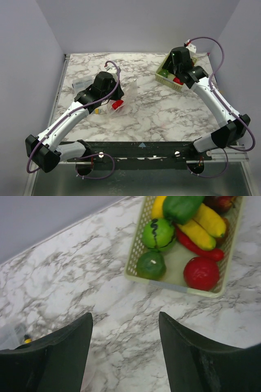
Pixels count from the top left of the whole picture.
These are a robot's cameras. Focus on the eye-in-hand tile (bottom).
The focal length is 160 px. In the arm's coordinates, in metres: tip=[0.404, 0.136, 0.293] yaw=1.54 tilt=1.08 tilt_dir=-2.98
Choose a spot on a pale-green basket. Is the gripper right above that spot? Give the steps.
Pale-green basket: at (179, 288)
Where the gripper would land: (165, 320)
Gap right in the picture ~ 0.042 m
Gap up in the picture ~ 0.062 m
Picture right, in the arm's axes = (cos(yaw), sin(yaw)) = (cos(1.54), sin(1.54)) = (0.031, 1.000)
Picture up, in the arm's axes = (-sin(yaw), cos(yaw)) = (-1.000, 0.031)
Move = gap right * picture right + gap up * picture up = 0.042 * (0.031, 1.000) + 0.062 * (-1.000, 0.031) = (-0.061, 0.044) m
Goal = tip + move = (0.404, 0.136) + (-0.061, 0.044) = (0.343, 0.180) m
Length of the move = sqrt((-0.061)**2 + 0.044**2) = 0.075 m
Lined up (within 0.02 m)? 0.075 >= 0.02, so no
